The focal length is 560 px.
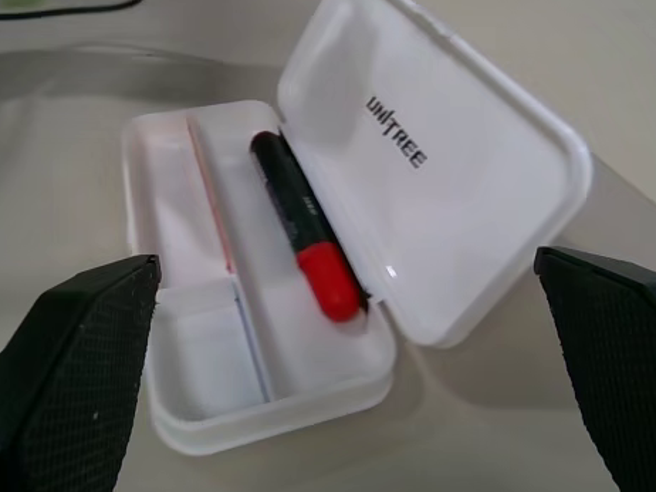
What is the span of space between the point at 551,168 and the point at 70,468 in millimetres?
151

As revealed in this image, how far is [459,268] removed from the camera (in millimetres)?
193

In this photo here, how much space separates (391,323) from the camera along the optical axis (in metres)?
0.224

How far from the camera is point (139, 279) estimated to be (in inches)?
3.58

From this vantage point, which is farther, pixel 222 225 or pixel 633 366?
pixel 222 225

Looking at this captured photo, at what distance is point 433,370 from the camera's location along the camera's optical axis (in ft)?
0.705

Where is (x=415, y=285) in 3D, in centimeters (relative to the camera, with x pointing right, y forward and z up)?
(3.2, 21.0, -1.4)

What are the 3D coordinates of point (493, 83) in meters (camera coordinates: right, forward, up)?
(0.056, 0.191, 0.055)

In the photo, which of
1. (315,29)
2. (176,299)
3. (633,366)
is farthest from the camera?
(315,29)

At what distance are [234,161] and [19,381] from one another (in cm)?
25.0

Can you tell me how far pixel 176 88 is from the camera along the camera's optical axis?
0.366m

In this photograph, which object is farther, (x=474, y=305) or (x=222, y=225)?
(x=222, y=225)

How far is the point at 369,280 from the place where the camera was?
22.2 cm

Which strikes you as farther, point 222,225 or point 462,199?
point 222,225

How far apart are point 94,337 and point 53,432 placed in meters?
0.014

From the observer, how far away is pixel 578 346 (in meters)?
0.090

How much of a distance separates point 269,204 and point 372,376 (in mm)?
115

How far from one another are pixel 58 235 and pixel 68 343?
8.74 inches

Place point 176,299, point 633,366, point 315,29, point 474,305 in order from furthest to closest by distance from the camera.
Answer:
point 315,29 → point 176,299 → point 474,305 → point 633,366

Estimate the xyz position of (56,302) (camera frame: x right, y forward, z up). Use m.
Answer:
(-0.035, 0.072, -0.007)

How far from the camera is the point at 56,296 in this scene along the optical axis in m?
0.073

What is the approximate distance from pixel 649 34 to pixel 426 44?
1.043 ft

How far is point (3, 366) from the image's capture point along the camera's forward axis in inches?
2.43
